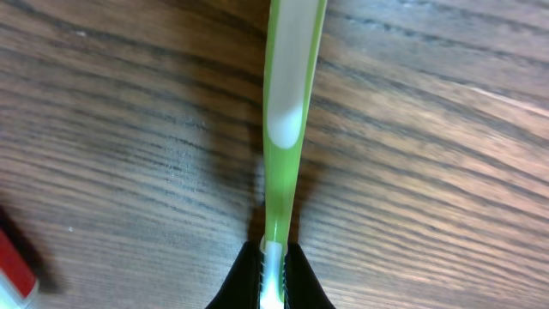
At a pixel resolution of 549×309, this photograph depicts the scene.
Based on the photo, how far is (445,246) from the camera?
9.8 cm

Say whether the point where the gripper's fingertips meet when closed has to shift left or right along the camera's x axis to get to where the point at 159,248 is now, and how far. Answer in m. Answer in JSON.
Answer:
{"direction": "left", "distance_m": 0.040}

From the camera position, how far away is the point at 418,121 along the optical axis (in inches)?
2.82

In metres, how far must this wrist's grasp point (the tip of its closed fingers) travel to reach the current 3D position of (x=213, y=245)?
0.02

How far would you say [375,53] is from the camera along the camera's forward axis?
0.206ft

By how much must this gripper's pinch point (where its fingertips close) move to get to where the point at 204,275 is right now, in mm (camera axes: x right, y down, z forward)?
(-26, 13, 12)

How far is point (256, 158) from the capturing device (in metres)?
0.08

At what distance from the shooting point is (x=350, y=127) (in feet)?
0.24

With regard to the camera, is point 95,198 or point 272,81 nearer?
point 272,81

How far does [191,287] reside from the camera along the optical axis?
0.11 m

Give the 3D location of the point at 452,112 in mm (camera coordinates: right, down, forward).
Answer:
(45, -11, 70)

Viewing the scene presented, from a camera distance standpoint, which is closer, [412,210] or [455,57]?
[455,57]

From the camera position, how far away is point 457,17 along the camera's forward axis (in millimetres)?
59

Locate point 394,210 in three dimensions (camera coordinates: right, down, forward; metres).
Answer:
(0.038, 0.018, 0.088)

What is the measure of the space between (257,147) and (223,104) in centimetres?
1.5

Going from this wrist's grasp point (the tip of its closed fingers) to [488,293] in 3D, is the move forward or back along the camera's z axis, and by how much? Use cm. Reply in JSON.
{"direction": "forward", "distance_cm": 1.8}

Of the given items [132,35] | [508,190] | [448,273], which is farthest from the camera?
[448,273]

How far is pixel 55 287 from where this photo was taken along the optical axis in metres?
0.11

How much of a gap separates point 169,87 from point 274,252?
58 millimetres

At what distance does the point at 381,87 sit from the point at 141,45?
0.06 m

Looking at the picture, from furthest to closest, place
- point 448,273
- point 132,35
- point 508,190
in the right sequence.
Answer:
1. point 448,273
2. point 508,190
3. point 132,35

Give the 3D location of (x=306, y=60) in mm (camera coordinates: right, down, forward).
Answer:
(7, -21, 61)

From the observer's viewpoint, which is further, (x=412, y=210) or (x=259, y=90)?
(x=412, y=210)

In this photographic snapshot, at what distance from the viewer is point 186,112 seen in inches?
2.79

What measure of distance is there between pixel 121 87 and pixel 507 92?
9.4 cm

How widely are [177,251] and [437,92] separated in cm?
9.6

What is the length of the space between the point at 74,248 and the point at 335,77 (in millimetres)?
107
